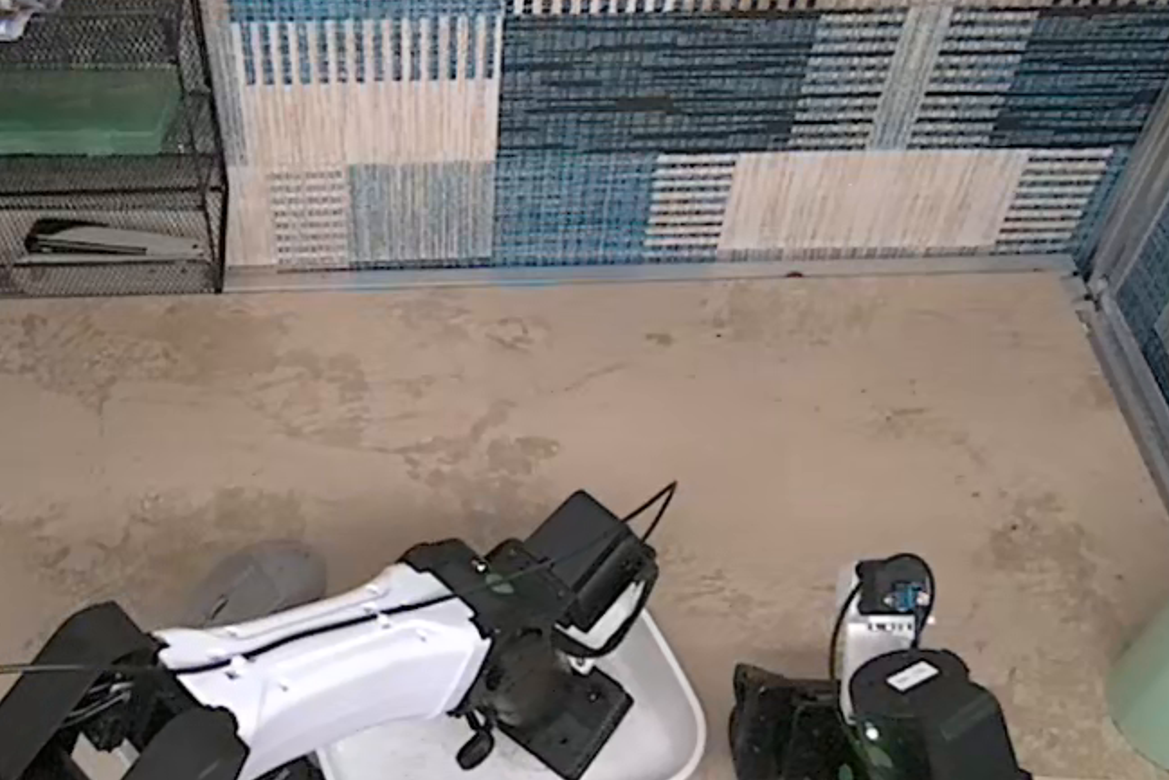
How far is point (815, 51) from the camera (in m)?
1.106
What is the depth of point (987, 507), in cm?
107.3
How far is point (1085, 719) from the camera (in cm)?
96.0
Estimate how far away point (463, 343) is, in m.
1.191
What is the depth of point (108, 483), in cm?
108.7
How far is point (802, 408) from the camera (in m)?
1.141
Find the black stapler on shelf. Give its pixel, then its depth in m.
(47, 231), 1.123 m
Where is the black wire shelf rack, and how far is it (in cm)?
(11, 90), 112.2 cm
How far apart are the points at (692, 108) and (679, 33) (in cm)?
8.0
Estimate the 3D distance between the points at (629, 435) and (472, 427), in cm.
12.9
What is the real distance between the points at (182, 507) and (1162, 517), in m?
0.770
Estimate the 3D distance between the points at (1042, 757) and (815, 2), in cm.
58.2
